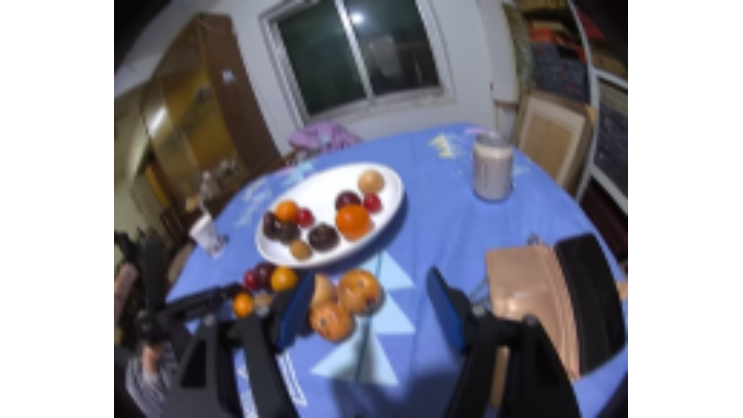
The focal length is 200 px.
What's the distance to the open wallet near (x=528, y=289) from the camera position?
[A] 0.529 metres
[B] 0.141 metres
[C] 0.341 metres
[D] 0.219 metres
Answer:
[B]
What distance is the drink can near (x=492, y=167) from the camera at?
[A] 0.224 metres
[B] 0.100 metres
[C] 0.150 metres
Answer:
[A]
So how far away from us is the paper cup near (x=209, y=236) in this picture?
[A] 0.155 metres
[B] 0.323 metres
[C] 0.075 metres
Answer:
[B]
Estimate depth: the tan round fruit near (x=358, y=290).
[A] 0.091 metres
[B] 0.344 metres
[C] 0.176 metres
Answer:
[C]
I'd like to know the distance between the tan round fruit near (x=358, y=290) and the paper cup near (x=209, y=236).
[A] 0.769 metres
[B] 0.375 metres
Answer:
[B]
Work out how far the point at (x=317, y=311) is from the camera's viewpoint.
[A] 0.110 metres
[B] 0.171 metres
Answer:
[B]
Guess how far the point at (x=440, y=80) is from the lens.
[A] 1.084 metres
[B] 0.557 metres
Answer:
[A]
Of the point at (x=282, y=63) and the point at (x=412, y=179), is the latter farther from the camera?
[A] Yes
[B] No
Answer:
[B]
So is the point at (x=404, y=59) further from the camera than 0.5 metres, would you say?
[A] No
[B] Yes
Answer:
[B]
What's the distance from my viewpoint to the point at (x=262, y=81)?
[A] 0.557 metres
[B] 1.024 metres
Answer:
[B]
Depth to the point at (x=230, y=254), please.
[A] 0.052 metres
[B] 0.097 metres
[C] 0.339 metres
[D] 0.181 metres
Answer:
[C]
